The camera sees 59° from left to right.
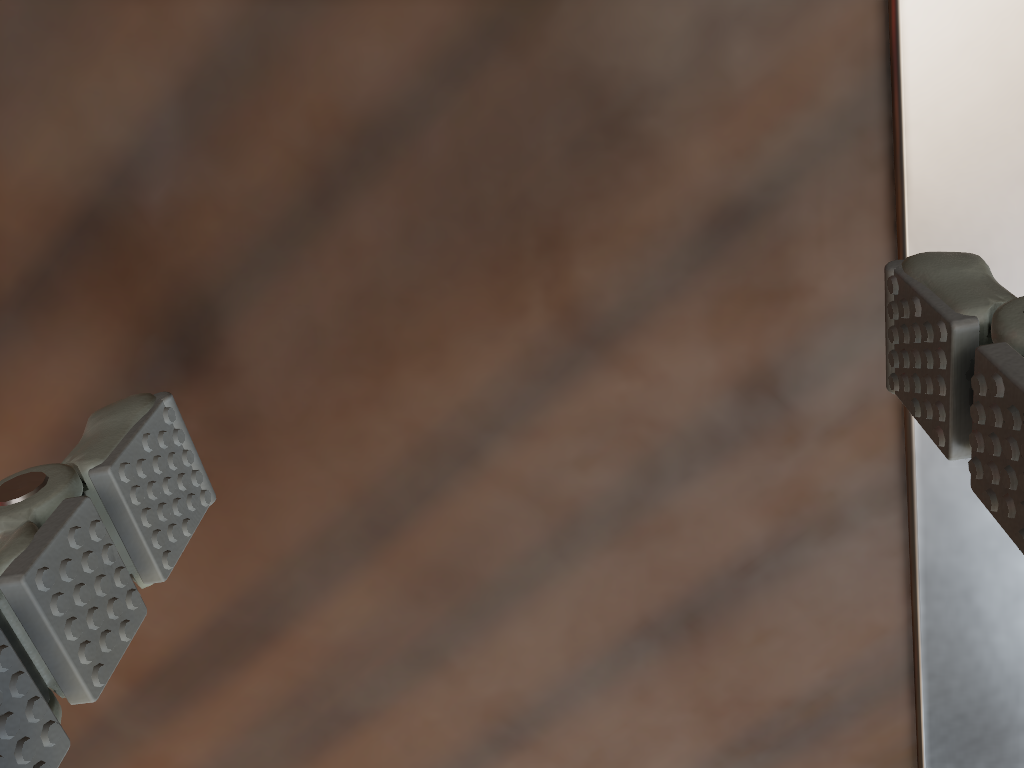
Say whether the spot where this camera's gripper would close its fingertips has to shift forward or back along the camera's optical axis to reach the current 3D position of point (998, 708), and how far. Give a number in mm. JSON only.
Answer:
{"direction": "forward", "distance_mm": 77}

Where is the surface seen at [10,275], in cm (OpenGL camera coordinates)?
(-9.6, 2.1, -17.2)

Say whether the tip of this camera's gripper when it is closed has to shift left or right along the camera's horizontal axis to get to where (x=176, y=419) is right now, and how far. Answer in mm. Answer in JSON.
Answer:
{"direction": "left", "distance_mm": 58}

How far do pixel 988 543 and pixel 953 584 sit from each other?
1.3cm

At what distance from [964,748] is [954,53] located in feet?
0.576

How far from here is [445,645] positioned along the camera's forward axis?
0.715 ft

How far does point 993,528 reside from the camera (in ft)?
0.656

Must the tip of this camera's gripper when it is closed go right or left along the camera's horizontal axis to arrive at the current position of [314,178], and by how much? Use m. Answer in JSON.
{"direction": "left", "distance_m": 0.038}

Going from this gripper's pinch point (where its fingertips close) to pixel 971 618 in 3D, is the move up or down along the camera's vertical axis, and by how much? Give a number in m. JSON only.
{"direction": "down", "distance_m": 0.055}

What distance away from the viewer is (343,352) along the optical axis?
18.1cm

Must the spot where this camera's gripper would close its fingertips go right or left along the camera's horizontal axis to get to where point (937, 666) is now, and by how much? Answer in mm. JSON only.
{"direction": "right", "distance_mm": 102}

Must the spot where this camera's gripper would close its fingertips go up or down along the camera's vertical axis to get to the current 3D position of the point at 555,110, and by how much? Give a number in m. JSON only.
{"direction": "up", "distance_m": 0.049}

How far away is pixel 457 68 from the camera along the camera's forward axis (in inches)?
6.14

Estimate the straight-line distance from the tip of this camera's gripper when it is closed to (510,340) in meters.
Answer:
0.032

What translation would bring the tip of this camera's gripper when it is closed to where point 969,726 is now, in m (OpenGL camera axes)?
(0.114, -0.087, -0.079)

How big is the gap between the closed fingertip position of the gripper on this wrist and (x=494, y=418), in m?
0.040

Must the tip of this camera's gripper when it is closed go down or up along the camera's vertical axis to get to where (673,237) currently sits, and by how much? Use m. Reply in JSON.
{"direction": "up", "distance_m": 0.028}

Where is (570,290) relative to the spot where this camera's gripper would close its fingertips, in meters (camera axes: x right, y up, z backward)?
(0.009, 0.019, -0.026)

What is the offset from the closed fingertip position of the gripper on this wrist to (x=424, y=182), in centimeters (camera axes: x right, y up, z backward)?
(-1.8, 3.7, -1.5)
